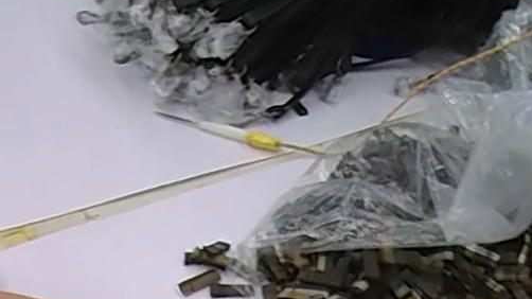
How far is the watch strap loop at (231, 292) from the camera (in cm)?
40.9
